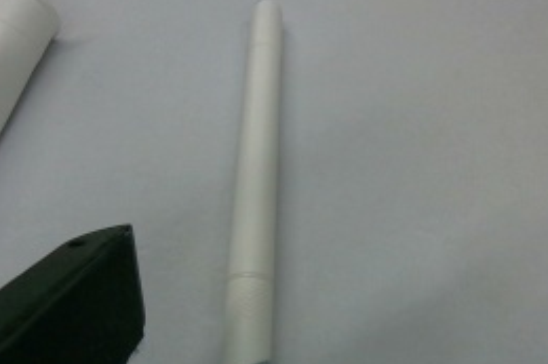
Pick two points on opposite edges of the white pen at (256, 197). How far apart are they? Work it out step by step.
Real span ≈ 1.2 cm
Opposite edges: (235, 196), (275, 199)
Apparent span = sqrt((275 - 235)^2 + (199 - 196)^2) = 40 px
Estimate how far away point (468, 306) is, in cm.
13.1
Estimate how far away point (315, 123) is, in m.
0.17
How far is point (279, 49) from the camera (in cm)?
17.8
